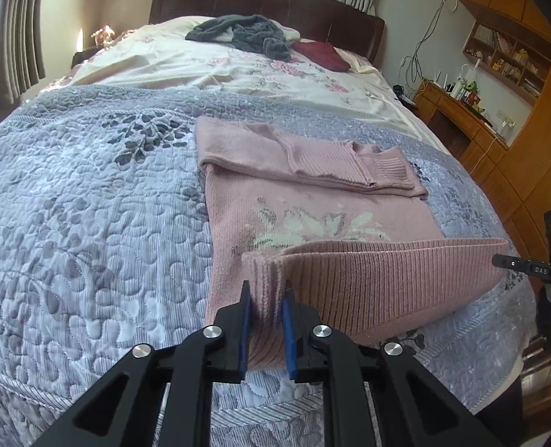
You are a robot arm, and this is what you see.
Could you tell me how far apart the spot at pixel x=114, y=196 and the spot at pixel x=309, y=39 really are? 65.3 inches.
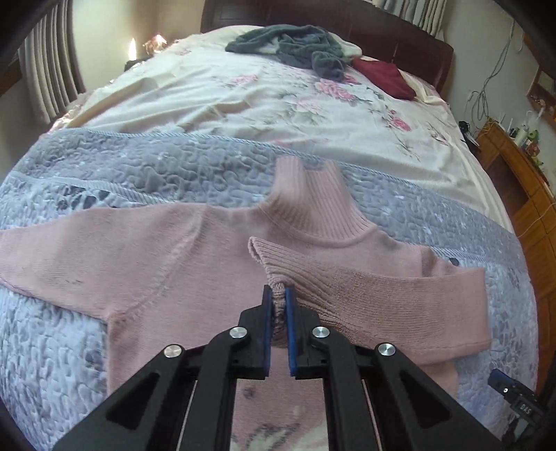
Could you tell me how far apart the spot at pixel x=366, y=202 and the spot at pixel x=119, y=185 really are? 16.1 inches.
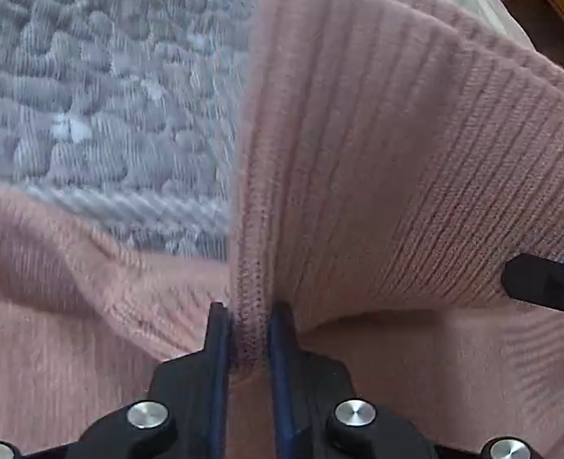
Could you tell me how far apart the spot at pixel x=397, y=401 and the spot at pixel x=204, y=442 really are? 6.4 inches.
